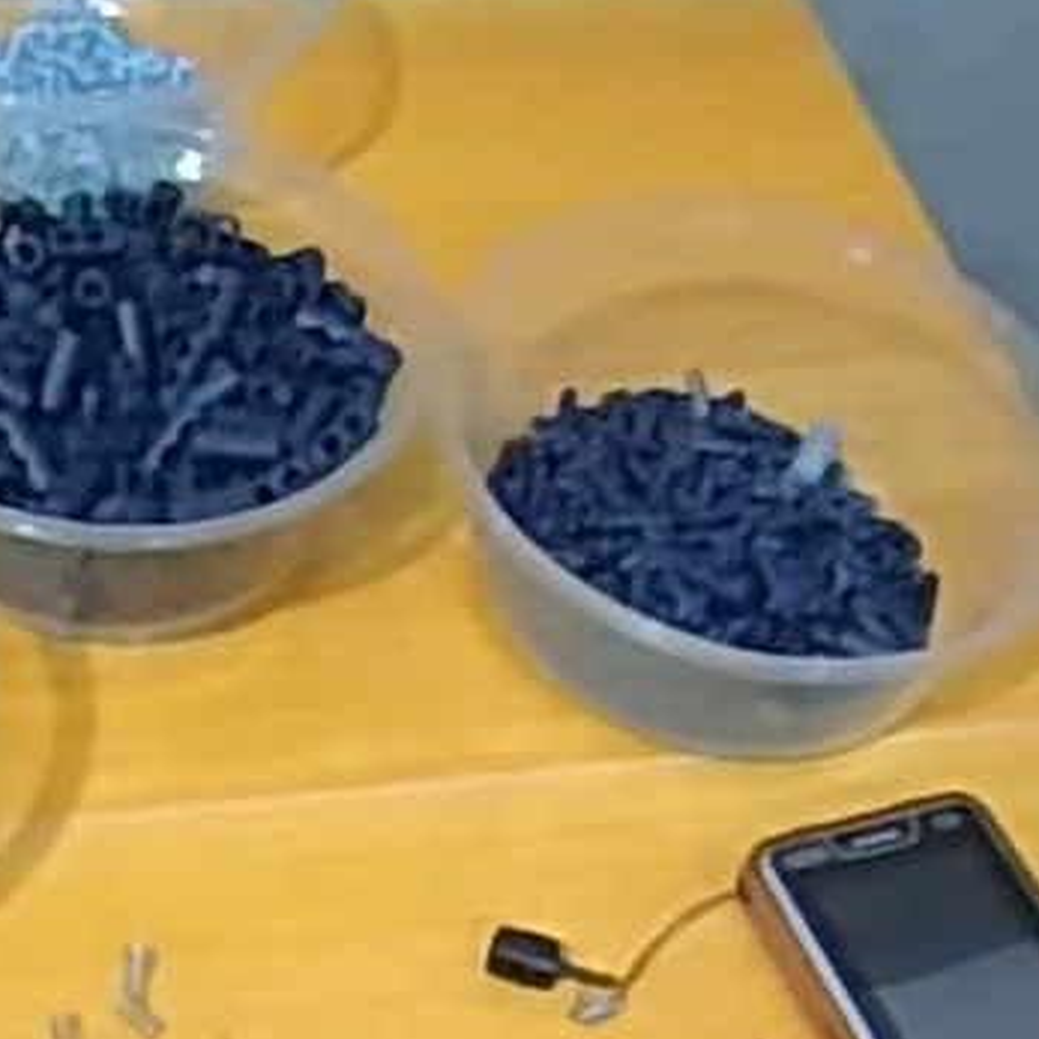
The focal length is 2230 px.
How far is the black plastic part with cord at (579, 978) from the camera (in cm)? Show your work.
Edges: (484, 949), (736, 906)
True span: about 5.2 cm
Apparent span = sqrt((736 - 484)^2 + (949 - 906)^2) = 256 px
Depth = focal length * true span / apparent span = 2230 * 5.2 / 256 = 45.3 cm
